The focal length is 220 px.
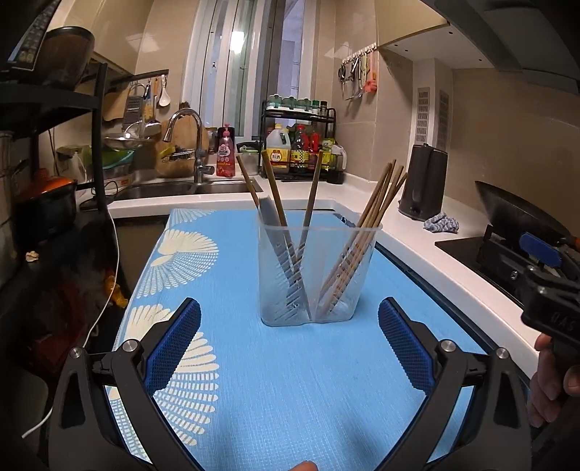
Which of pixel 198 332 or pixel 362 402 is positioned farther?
pixel 198 332

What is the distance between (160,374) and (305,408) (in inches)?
7.37

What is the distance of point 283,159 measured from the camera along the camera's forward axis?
106.5 centimetres

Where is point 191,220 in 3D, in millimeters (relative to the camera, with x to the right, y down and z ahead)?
(-281, -45, 591)

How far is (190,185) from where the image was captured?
1.02m

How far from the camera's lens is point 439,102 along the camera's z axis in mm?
689

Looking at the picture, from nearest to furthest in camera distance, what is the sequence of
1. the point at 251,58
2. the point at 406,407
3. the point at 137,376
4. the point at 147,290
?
1. the point at 137,376
2. the point at 406,407
3. the point at 147,290
4. the point at 251,58

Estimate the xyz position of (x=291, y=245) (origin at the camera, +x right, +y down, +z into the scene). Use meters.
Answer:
(0.002, 0.011, 0.250)

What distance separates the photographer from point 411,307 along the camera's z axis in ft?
1.09

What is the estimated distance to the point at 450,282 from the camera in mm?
323

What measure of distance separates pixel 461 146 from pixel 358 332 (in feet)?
3.20

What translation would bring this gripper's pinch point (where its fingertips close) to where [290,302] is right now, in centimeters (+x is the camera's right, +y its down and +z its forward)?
(0.0, 5.4, 15.7)

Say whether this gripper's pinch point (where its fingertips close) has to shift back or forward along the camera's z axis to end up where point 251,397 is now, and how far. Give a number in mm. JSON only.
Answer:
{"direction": "forward", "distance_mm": 60}

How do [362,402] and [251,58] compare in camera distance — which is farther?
[251,58]

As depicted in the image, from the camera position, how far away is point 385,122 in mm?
820

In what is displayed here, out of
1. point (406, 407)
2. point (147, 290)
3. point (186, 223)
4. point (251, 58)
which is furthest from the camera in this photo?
point (251, 58)

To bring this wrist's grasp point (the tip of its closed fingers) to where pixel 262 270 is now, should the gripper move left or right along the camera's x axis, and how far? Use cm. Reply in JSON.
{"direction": "left", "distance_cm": 3.3}

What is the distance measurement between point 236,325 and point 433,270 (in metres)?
0.37

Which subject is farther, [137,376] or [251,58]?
[251,58]

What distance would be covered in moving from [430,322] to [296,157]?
0.98 meters

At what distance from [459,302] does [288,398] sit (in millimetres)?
323

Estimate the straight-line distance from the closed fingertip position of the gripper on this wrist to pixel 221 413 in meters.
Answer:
0.17

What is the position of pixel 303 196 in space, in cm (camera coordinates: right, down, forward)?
(4.8, -14.3, 79.6)

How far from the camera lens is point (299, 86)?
3.776 feet

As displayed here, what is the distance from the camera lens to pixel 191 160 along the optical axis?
998mm

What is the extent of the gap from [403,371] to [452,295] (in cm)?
19.0

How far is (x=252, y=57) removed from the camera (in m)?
1.02
